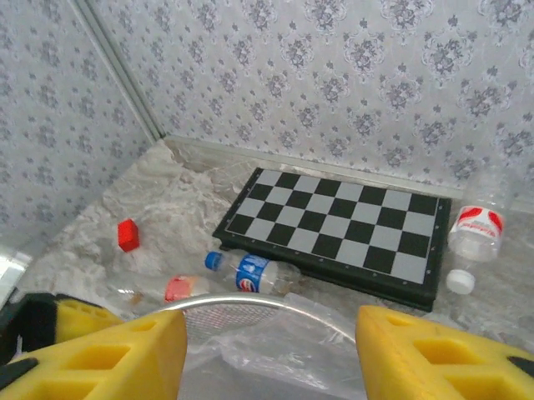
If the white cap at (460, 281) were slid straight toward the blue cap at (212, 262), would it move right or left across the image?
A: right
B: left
B
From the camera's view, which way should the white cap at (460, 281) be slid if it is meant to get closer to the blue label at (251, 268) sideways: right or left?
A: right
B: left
B
